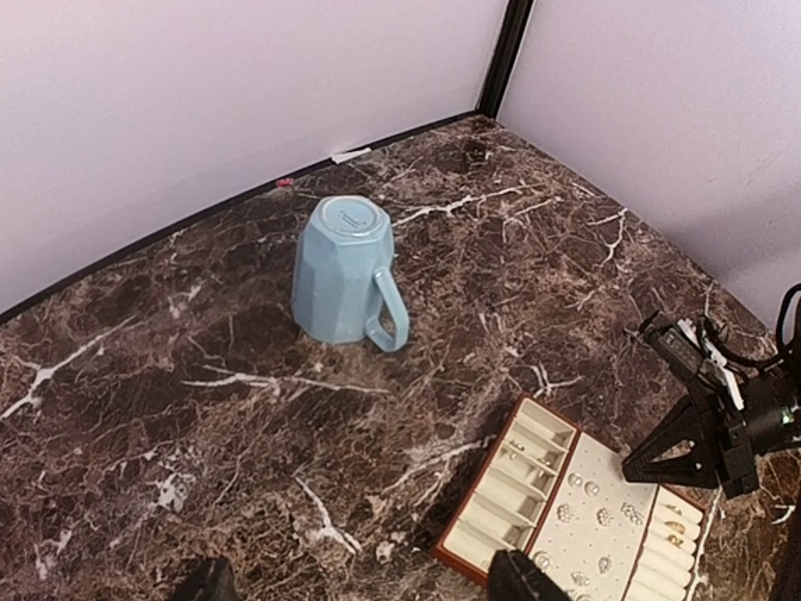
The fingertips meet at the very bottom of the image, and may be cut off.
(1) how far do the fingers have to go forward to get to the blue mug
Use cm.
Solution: 28.2 centimeters
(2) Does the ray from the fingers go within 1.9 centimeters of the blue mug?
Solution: no
